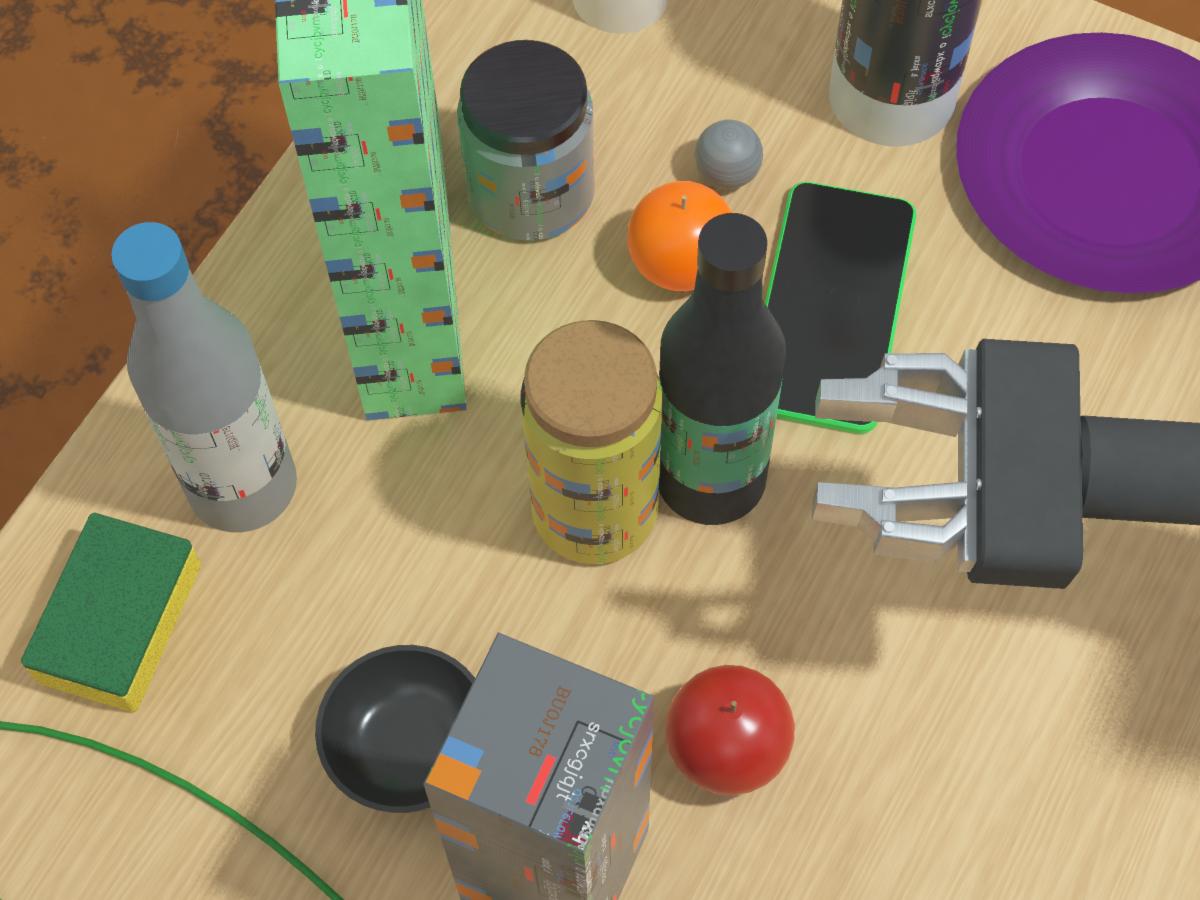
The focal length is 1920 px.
Question: Looking at this photo, what's the depth of the surface at x=1051, y=58, in millimeters? Answer in JSON.
Answer: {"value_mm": 1143}

Question: Please report the distance between the lens and the box at x=377, y=193. Use millimeters. Answer in JSON.
Answer: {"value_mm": 863}

Question: Judging from the image, how far is the box at x=377, y=193 from the ball at x=728, y=154, in millimeters? Answer in JSON.
Answer: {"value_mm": 288}

Question: depth from camera for the bottle at x=202, y=388
Use millimeters. Answer in JSON.
Answer: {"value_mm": 893}

Question: Compared with the ball at x=728, y=154, is the surface at x=17, y=12 closer to the camera? Answer in JSON.
Answer: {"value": false}

Question: Give me the depth of the plate at x=1090, y=160. Use millimeters. Answer in JSON.
Answer: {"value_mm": 1121}

Question: Is the surface at x=1028, y=282 nearer to the camera than the surface at x=76, y=410, or the other way round? Answer in JSON.
Answer: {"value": "surface at x=1028, y=282"}

Question: Could you tell me how far apart the bottle at x=202, y=388 and the surface at x=17, y=12 really are, in millimeters? Answer in JSON.
Answer: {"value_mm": 1368}

